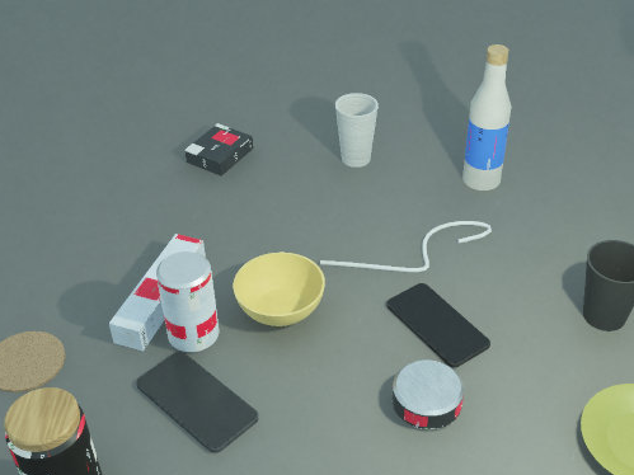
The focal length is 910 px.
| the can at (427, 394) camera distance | 1.066 metres |
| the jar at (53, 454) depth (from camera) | 0.914 metres |
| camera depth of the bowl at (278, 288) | 1.247 metres |
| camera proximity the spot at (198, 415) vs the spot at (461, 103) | the spot at (198, 415) |
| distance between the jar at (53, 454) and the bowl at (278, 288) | 0.419 metres |
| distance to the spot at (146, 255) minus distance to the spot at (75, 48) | -0.446 metres |
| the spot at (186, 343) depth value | 1.154 metres |
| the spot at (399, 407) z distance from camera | 1.069 metres |
